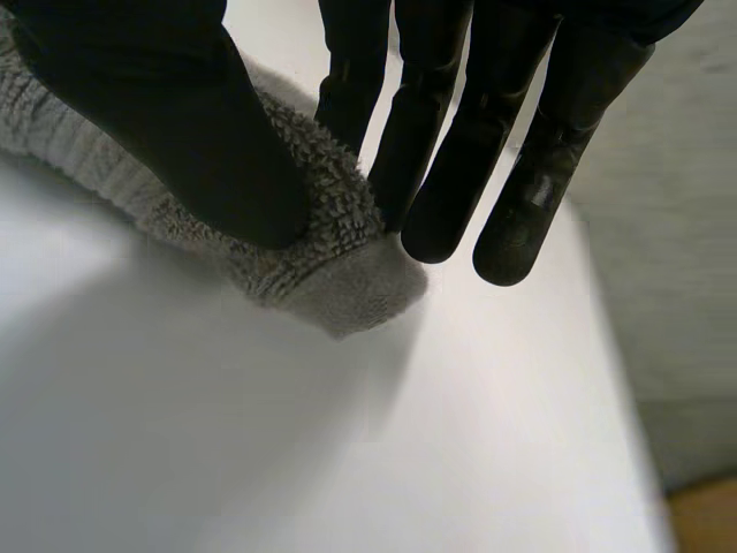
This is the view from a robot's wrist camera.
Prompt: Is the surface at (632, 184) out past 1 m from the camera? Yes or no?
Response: No

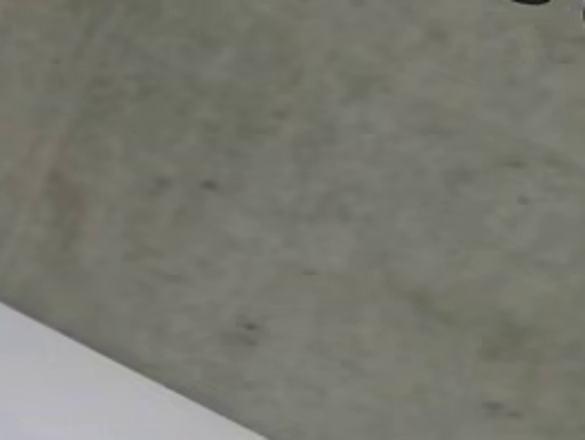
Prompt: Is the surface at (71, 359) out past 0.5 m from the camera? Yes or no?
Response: Yes

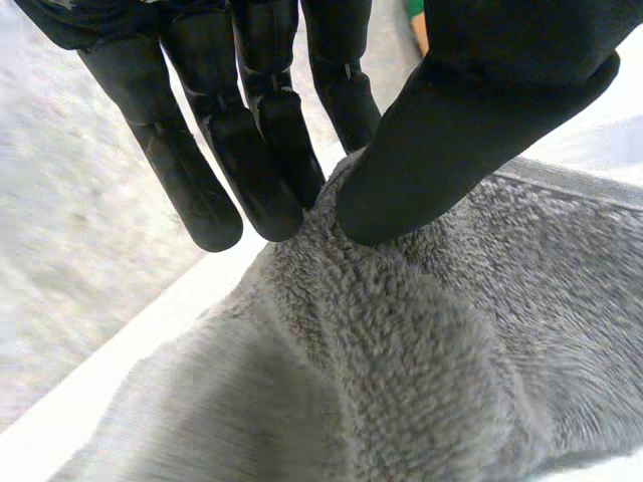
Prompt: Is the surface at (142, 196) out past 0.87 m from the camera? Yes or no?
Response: No

